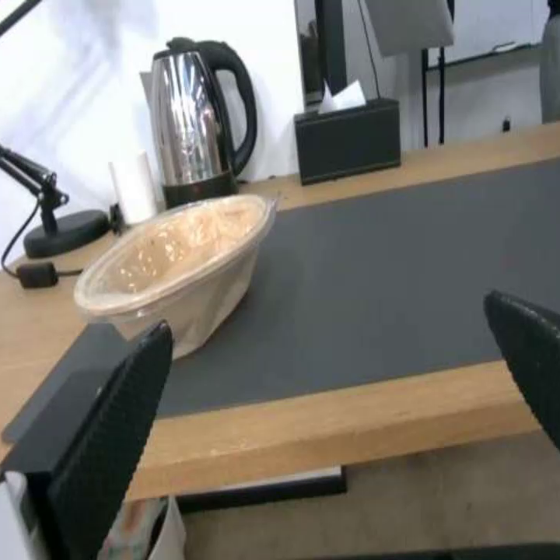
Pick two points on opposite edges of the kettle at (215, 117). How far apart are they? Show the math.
True span ≈ 20.0 cm
Edge pixels: (152, 125), (256, 112)
Apparent span = √((256 - 152)² + (125 - 112)²) = 105 px
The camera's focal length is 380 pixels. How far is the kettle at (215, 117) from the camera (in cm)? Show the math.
Distance from the camera = focal length × true span / apparent span = 380 × 20.0 / 105 = 72.4 cm
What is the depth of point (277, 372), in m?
0.283
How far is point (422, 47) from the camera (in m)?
1.745
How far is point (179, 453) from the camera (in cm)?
23.3
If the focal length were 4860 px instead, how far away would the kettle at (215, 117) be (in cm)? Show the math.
Distance from the camera = focal length × true span / apparent span = 4860 × 20.0 / 105 = 925.7 cm
